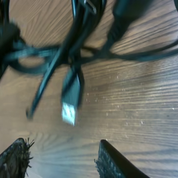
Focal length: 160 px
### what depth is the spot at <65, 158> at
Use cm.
34

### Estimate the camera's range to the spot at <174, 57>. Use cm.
19

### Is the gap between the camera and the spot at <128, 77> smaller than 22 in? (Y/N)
Y.

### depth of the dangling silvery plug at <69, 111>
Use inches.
5

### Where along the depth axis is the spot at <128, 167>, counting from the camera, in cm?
7

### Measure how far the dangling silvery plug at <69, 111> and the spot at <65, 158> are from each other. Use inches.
10

